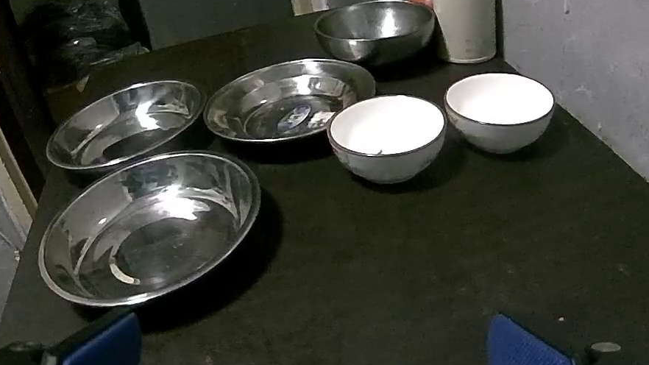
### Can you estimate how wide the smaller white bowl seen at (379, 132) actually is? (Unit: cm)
Roughly 8.6 centimetres.

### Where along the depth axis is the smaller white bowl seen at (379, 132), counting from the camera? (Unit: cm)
43.5 centimetres or so.

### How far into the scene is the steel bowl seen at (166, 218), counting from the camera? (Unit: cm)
Close to 40.7 centimetres.

